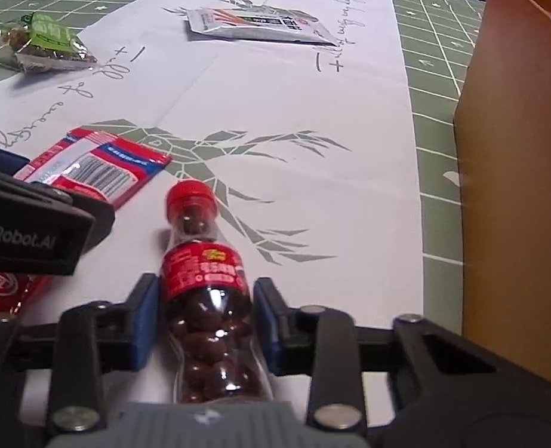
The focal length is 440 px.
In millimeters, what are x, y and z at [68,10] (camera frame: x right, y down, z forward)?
(-218, -229, 405)

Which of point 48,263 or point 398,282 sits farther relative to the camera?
point 398,282

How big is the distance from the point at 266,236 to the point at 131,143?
8.6 cm

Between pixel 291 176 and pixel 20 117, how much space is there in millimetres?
173

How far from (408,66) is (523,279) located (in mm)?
296

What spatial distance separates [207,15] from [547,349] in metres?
0.382

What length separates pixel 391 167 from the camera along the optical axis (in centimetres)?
25.4

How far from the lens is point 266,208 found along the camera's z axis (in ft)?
0.702

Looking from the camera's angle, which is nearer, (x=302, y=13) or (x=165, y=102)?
(x=165, y=102)

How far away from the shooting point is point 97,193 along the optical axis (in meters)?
0.189

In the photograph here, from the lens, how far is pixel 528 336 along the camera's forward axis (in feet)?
0.381

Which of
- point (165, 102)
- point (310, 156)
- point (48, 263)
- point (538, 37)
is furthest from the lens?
point (165, 102)

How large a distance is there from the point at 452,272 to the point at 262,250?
90mm

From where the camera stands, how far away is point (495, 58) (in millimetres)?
217

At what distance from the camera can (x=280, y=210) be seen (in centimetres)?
21.4

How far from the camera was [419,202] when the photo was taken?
23.3 centimetres

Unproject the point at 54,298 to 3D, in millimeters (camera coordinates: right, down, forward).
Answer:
(-84, 30, 157)

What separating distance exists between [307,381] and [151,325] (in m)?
0.056

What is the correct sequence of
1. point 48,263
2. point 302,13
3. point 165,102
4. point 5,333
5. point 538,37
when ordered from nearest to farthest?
point 5,333, point 48,263, point 538,37, point 165,102, point 302,13

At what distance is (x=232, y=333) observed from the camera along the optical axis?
0.123 metres

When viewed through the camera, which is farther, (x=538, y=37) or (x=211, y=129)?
(x=211, y=129)

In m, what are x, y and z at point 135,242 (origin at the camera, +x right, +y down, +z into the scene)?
(-0.060, 0.008, 0.186)

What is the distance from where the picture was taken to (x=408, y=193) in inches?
9.34
